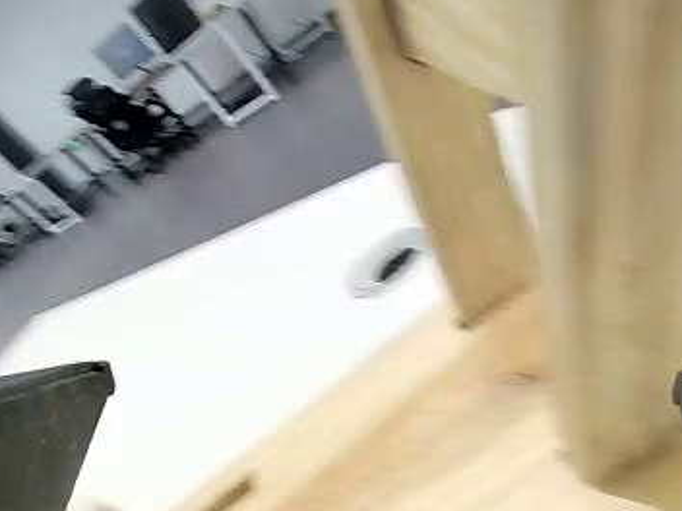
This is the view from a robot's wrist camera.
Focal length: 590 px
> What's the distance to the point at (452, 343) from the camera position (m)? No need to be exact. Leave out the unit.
0.23
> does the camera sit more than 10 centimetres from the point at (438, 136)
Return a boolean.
True
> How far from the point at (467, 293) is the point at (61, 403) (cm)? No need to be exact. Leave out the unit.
17
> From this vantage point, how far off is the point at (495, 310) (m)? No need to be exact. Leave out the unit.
0.23
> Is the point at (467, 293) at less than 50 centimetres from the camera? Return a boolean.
True
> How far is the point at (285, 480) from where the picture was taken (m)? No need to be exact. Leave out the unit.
0.23
